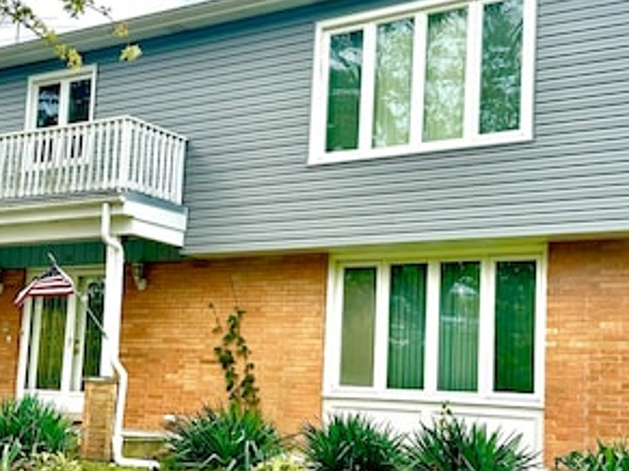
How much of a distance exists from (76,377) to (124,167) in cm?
387

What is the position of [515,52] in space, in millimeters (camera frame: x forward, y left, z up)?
(11450, -2247, 2063)

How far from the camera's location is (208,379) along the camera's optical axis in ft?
42.4

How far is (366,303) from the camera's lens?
481 inches

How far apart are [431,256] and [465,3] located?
3001 millimetres

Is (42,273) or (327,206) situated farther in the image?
(42,273)

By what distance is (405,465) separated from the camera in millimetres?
10270

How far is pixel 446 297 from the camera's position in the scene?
461 inches

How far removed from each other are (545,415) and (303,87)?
16.7 ft

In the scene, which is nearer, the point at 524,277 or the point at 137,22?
the point at 524,277

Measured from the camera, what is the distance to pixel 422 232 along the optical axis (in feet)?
37.4

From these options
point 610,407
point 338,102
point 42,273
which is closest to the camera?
point 610,407

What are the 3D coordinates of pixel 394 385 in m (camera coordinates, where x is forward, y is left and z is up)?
(11.79, -0.95, -1.81)

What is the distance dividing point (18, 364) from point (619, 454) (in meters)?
9.09

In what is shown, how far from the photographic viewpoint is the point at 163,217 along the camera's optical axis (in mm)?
12723

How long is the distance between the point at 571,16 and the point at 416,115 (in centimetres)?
200

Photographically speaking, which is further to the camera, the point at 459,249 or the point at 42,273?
the point at 42,273

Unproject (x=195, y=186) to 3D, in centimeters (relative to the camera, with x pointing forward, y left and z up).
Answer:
(1324, 164, 67)

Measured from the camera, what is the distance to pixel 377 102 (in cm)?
1222

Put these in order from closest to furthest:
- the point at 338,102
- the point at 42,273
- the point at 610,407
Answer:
the point at 610,407, the point at 338,102, the point at 42,273

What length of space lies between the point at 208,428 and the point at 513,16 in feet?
19.6

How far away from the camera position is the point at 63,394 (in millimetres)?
14326

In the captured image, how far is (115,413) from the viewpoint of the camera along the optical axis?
11560mm
